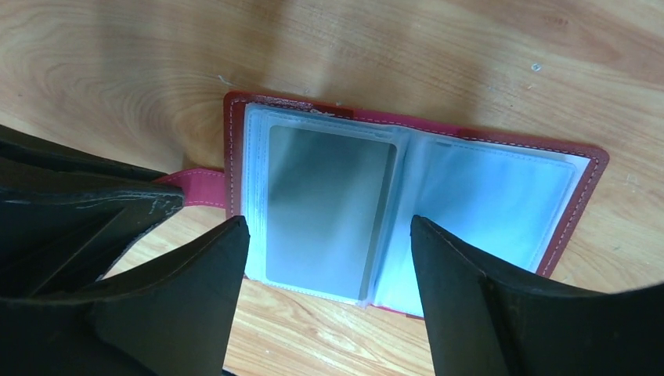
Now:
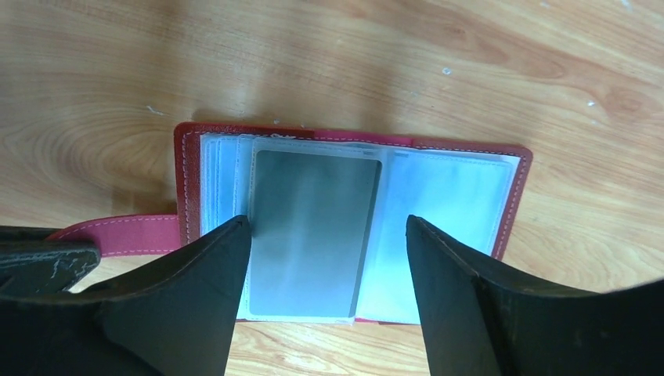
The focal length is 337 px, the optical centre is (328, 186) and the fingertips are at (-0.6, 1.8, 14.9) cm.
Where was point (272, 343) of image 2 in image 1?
[307, 316]
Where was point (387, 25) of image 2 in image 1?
[474, 10]
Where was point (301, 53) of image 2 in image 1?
[373, 34]
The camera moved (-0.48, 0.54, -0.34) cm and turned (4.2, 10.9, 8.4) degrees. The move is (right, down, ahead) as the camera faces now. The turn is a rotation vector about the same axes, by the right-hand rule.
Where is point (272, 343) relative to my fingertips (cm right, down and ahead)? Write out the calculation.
In image 1: (307, 316)
Lens distortion: small
With the camera's turn undone = (307, 316) rotated by (-4.2, -10.9, -8.4) degrees = (262, 356)
Parallax in y = 356 − 343 = 13 px
Pixels from centre = 356 − 186 = 170 px
Depth = (focal length × move down − pixels from centre × move ahead) / parallax = (337 × 0.54 − 170 × (-0.34)) / 13 = (181.98 − (-57.8)) / 13 = 239.78 / 13 = 18.4 cm
Right of the camera = (x − centre x) × depth / focal length = (272 − 328) × 18.4 / 337 = -3.1 cm
Down from the camera = (y − centre y) × depth / focal length = (343 − 186) × 18.4 / 337 = 8.6 cm
From the fingertips = (right, down, depth) − fingertips = (-3.1, 8.6, 18.4) − (-0.6, 1.8, 14.9) = (-2.5, 6.8, 3.5) cm
Would closing now pinch that exact spot? no
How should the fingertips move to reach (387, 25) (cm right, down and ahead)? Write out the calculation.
In image 1: (474, 10)
Lens distortion: small
With the camera's turn undone = (474, 10) rotated by (-4.2, -10.9, -8.4) degrees = (377, 35)
Parallax in x = 377 − 387 = -10 px
Pixels from centre = 377 − 328 = 49 px
Depth = (focal length × move right − pixels from centre × move ahead) / parallax = (337 × (-0.48) − 49 × (-0.34)) / (-10) = (-161.76 − (-16.66)) / (-10) = -145.1 / (-10) = 14.5 cm
Right of the camera = (x − centre x) × depth / focal length = (387 − 328) × 14.5 / 337 = 2.5 cm
Down from the camera = (y − centre y) × depth / focal length = (25 − 186) × 14.5 / 337 = -6.9 cm
From the fingertips = (right, down, depth) − fingertips = (2.5, -6.9, 14.5) − (-0.6, 1.8, 14.9) = (3.1, -8.7, -0.4) cm
Would closing now pinch that exact spot? no
